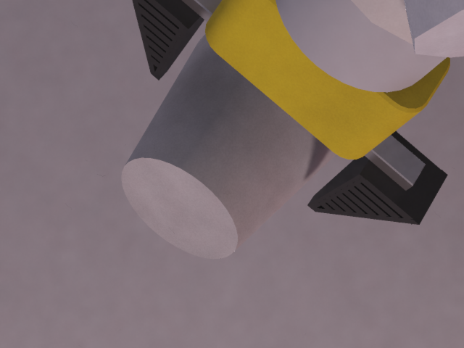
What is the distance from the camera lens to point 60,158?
1.222m

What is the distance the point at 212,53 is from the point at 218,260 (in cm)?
82.4

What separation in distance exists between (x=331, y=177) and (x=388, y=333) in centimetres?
22.9

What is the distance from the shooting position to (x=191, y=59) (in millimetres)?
420

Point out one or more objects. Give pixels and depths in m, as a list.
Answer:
- cup (217, 159): 0.374 m

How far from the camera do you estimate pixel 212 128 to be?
14.94 inches

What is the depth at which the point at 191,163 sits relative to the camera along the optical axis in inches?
14.62

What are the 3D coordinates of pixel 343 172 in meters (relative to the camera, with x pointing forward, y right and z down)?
(0.385, 0.049, 0.000)

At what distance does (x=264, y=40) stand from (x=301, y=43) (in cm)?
2.8

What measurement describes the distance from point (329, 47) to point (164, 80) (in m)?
0.956

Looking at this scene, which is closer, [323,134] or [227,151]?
[323,134]

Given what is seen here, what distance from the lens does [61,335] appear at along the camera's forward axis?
1.206 meters

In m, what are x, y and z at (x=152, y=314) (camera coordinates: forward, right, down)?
(1.208, -0.110, 0.194)

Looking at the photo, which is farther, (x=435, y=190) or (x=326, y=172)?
(x=326, y=172)

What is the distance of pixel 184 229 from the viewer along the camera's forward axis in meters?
0.404

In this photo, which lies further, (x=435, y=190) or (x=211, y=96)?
(x=211, y=96)

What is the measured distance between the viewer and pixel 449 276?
3.970 ft

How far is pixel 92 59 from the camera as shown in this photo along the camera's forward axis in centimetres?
123.1
